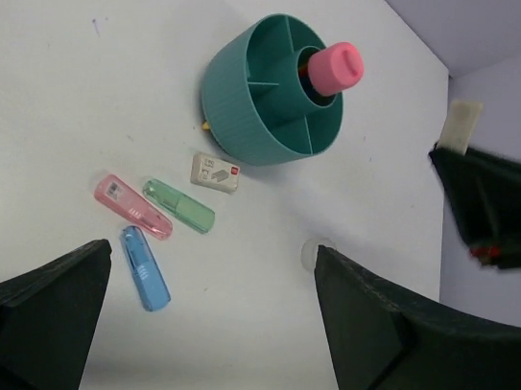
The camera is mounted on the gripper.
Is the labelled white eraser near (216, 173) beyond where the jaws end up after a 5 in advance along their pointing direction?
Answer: Yes.
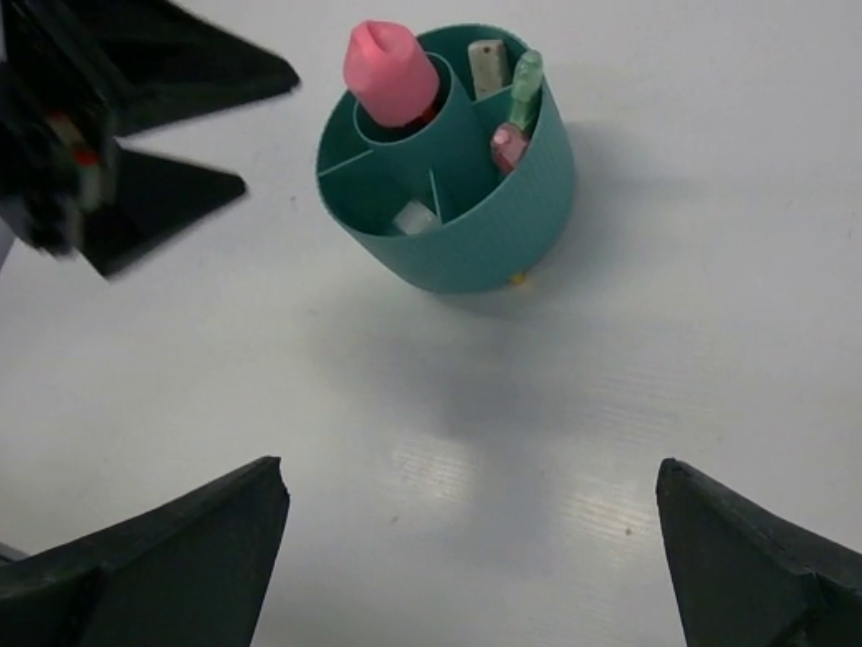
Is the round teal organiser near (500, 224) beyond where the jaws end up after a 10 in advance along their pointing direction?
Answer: No.
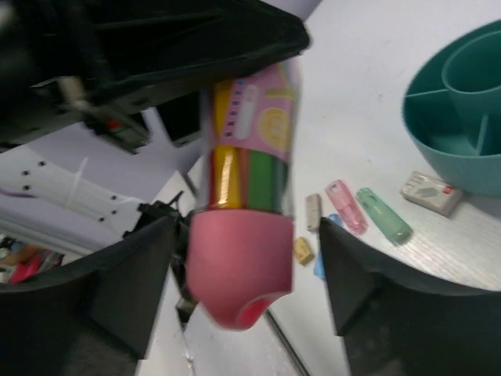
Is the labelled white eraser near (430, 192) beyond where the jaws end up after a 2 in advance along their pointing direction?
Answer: Yes.
